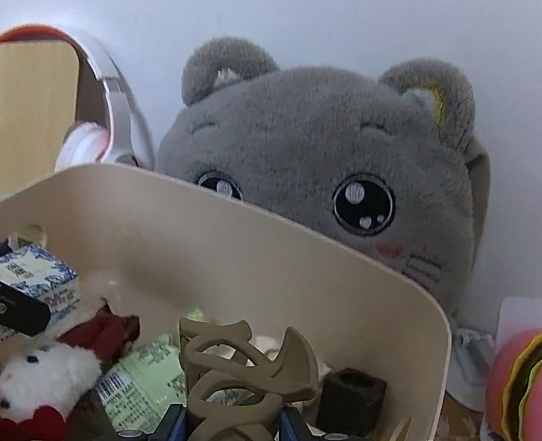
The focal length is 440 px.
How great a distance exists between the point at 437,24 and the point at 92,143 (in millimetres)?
292

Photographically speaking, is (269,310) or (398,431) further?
(269,310)

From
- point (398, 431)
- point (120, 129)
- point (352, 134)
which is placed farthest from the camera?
point (120, 129)

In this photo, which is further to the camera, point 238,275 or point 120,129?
point 120,129

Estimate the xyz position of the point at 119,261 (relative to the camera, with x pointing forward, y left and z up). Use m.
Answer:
(0.366, 0.130, -0.032)

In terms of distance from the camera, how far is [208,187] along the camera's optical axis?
0.33m

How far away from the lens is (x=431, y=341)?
23.1cm

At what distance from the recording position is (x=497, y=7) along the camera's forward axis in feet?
0.87

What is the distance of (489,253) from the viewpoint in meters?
0.36

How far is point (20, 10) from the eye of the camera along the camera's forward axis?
0.38 metres

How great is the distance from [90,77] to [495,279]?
1.321ft

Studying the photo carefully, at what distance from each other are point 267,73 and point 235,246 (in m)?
0.13

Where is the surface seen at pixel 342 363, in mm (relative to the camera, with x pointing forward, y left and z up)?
(296, -51, -98)

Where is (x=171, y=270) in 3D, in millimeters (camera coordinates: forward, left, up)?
(343, 78, -39)

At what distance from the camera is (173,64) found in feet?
1.21

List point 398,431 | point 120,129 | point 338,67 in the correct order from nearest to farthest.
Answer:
point 398,431 → point 338,67 → point 120,129

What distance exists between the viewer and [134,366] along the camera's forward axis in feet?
0.77

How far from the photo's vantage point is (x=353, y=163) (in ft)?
0.97

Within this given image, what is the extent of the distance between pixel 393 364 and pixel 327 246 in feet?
0.28

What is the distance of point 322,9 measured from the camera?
31.1 centimetres

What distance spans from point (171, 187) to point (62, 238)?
0.10 meters

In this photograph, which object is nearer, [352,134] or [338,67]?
[352,134]

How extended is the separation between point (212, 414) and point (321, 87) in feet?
0.80
